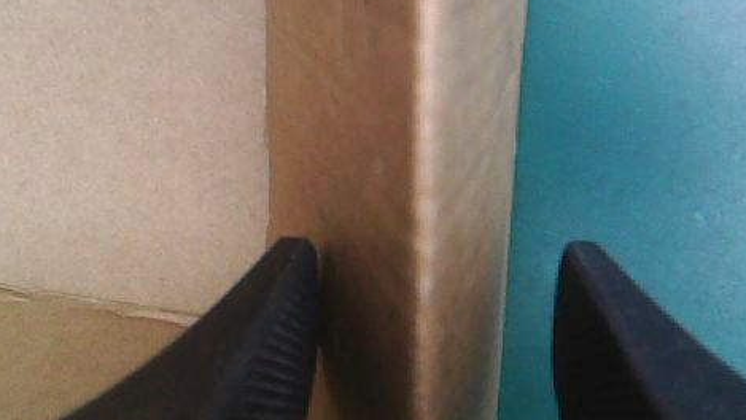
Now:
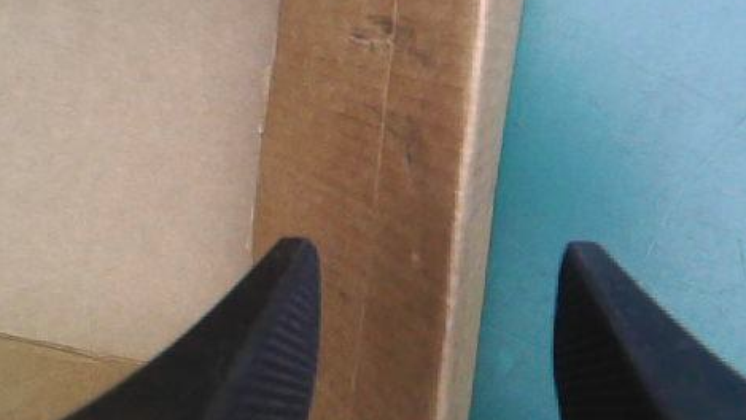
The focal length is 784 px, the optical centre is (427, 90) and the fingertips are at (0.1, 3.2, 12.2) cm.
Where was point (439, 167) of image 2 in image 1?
[392, 2]
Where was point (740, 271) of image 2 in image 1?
out of view
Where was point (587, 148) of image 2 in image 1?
out of view
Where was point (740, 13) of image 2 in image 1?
out of view
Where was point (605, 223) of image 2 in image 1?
[683, 71]
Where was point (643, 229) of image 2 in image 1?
[741, 75]
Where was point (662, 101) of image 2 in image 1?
out of view
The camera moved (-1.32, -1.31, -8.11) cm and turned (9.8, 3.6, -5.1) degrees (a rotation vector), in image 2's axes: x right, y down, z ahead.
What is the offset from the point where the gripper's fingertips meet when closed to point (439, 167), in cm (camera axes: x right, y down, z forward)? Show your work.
In image 1: (392, 2)
Lens distortion: small
With the camera's turn undone = (392, 2) rotated by (-9.8, -3.6, 5.1) degrees = (345, 131)
Parallax in x = 345 - 439 = -94 px
Pixels from centre = 345 - 427 = -82 px
Depth = (focal length × move right - pixels from centre × move ahead) / parallax = (784 × (-1.32) - (-82) × (-8.11)) / (-94) = (-1034.88 - 665.02) / (-94) = -1699.9 / (-94) = 18.1 cm
Right of the camera = (x - centre x) × depth / focal length = (439 - 427) × 18.1 / 784 = 0.3 cm
Down from the camera = (y - centre y) × depth / focal length = (167 - 90) × 18.1 / 784 = 1.8 cm
From the fingertips = (right, down, depth) - fingertips = (0.3, 1.8, 18.1) - (0.1, 3.2, 12.2) = (0.2, -1.4, 5.9) cm
Between the fingers? no
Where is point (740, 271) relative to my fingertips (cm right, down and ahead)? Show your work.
In image 1: out of view, so can't triangulate
Depth by eye ≈ 25.5 cm
Right of the camera = (x - centre x) × depth / focal length = (740 - 427) × 25.5 / 784 = 10.2 cm
Down from the camera = (y - centre y) × depth / focal length = (271 - 90) × 25.5 / 784 = 5.9 cm
From the fingertips = (right, down, depth) - fingertips = (10.2, 5.9, 25.5) - (0.1, 3.2, 12.2) = (10.1, 2.7, 13.3) cm
Between the fingers? no
